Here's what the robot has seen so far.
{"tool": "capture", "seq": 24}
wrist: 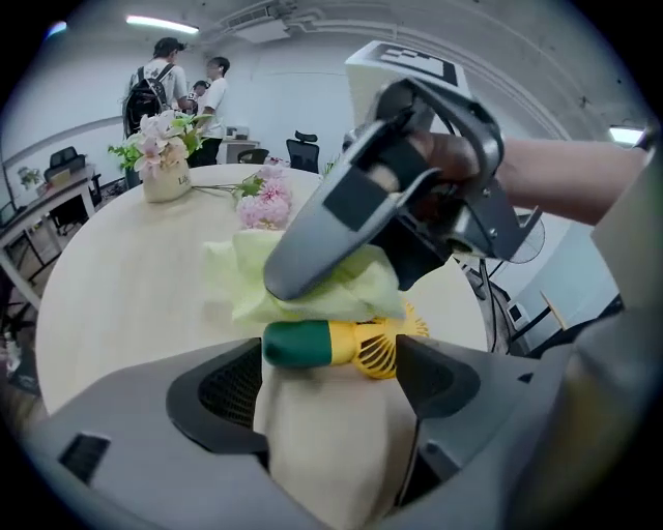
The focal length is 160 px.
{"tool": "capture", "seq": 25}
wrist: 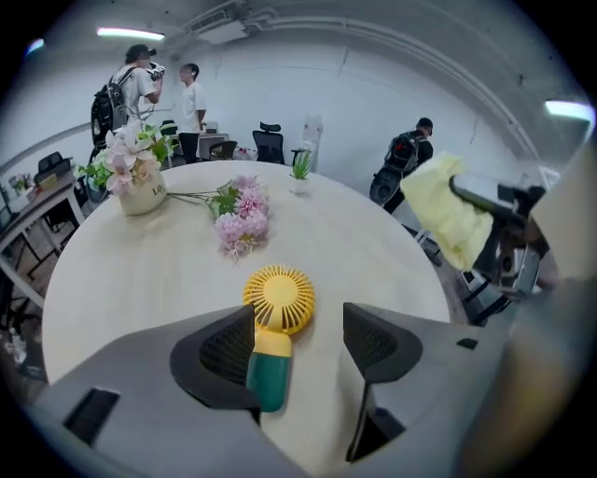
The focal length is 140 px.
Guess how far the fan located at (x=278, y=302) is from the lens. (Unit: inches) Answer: The camera is 5.4 in from the fan located at (x=278, y=302).
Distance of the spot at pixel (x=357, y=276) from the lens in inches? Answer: Roughly 9.5 in.
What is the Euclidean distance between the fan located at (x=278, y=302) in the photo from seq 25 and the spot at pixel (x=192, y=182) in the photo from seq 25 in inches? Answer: roughly 18.8 in
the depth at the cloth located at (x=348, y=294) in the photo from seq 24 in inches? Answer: Maybe 3.4 in.
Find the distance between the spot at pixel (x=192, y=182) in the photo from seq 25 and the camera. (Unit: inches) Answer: 15.2 in.
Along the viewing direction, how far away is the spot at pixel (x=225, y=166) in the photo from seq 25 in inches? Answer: Estimated at 21.9 in.
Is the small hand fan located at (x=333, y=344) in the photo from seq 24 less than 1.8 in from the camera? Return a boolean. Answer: False
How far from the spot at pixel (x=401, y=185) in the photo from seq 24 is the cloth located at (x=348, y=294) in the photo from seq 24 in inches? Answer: Close to 2.7 in.
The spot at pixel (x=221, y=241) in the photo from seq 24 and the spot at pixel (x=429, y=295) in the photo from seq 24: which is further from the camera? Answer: My answer is the spot at pixel (x=429, y=295) in the photo from seq 24.
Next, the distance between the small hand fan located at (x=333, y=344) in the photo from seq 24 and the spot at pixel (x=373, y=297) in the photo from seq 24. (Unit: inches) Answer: It's about 1.7 in.
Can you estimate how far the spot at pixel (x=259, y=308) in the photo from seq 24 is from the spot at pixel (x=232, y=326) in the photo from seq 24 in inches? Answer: 2.8 in or so.
